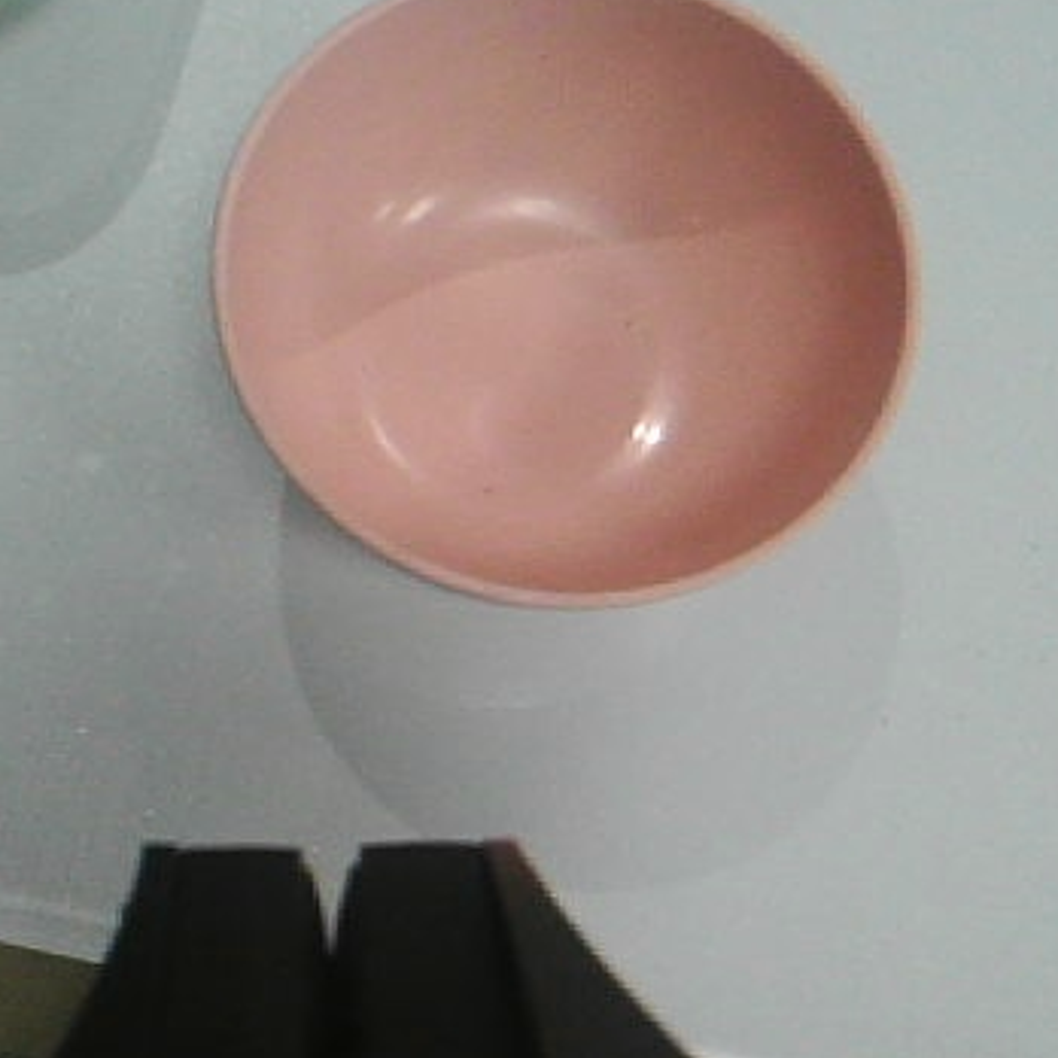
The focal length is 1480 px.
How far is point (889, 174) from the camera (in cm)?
29.4
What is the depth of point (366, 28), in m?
0.318
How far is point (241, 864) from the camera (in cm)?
10.4
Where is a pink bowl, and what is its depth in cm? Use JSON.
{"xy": [567, 278], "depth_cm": 33.4}
